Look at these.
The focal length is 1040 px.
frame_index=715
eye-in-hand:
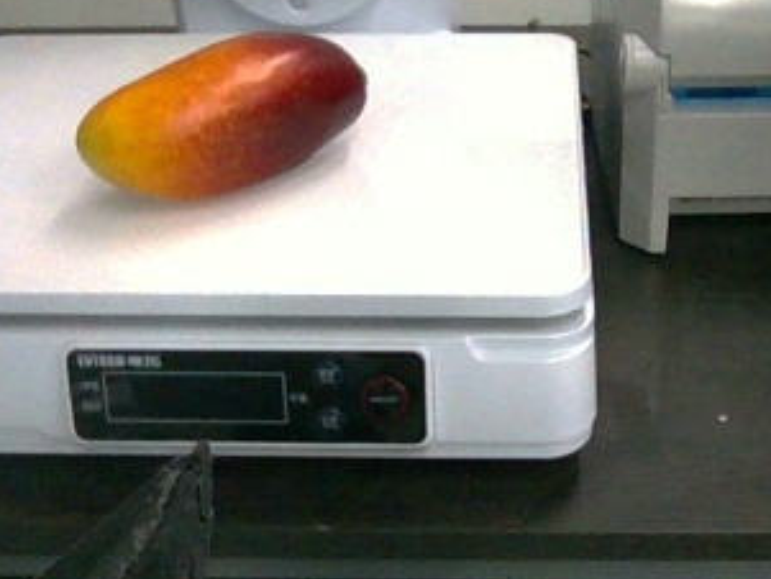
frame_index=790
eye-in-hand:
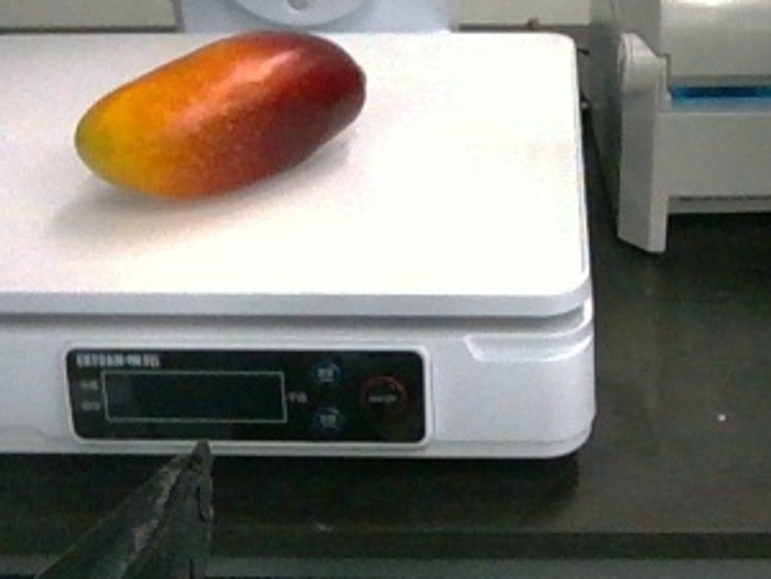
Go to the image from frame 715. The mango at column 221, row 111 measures 0.058m across.
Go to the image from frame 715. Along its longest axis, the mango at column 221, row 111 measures 0.110m.
